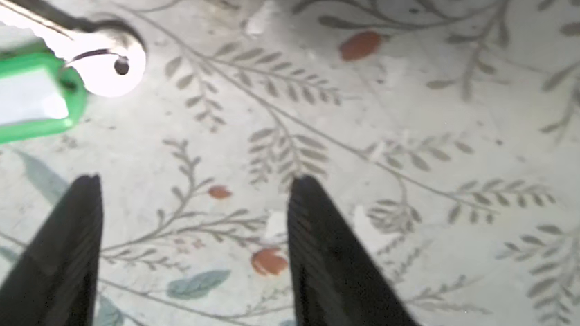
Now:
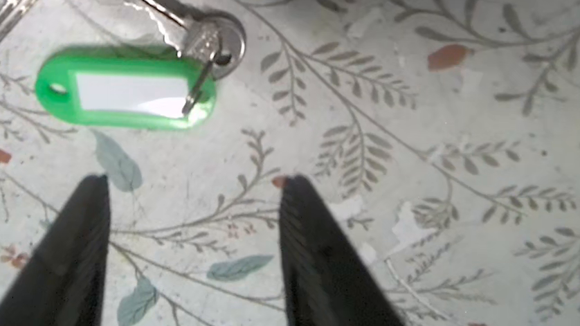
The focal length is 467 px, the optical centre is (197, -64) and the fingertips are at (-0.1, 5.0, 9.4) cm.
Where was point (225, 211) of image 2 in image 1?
[168, 226]
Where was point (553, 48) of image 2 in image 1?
[478, 25]
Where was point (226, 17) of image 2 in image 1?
[117, 26]
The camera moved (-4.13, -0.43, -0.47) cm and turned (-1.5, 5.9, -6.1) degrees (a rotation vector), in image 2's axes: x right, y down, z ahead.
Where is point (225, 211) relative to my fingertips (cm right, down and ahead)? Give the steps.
Match in image 1: (168, 226)
Lens distortion: small
Without the rotation = (168, 226) rotated by (1.5, -5.9, 6.1) degrees = (90, 206)
Disparity in x = 90 − 225 = -135 px
Pixels from centre = 90 − 197 = -107 px
Depth = (focal length × move right − pixels from centre × move ahead) ÷ disparity = (467 × (-4.13) − (-107) × (-0.47)) ÷ (-135) = (-1928.71 − 50.29) ÷ (-135) = -1979 ÷ (-135) = 14.7 cm
Right of the camera ≈ 0.9 cm
Down from the camera ≈ 8.1 cm
From the fingertips = (right, down, depth) − fingertips = (0.9, 8.1, 14.7) − (-0.1, 5.0, 9.4) = (1.0, 3.1, 5.3) cm
Would the fingertips close on that exact spot? no
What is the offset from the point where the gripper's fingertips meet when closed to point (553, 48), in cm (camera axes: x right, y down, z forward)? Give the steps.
Match in image 1: (478, 25)
Lens distortion: small
Without the rotation = (478, 25) rotated by (1.5, -5.9, 6.1) degrees = (405, 33)
Disparity in x = 405 − 553 = -148 px
Pixels from centre = 405 − 197 = 208 px
Depth = (focal length × move right − pixels from centre × move ahead) ÷ disparity = (467 × (-4.13) − 208 × (-0.47)) ÷ (-148) = (-1928.71 − (-97.76)) ÷ (-148) = -1830.95 ÷ (-148) = 12.4 cm
Right of the camera ≈ 9.5 cm
Down from the camera ≈ 2.8 cm
From the fingertips = (right, down, depth) − fingertips = (9.5, 2.8, 12.4) − (-0.1, 5.0, 9.4) = (9.6, -2.2, 3.0) cm
Would the fingertips close on that exact spot? no
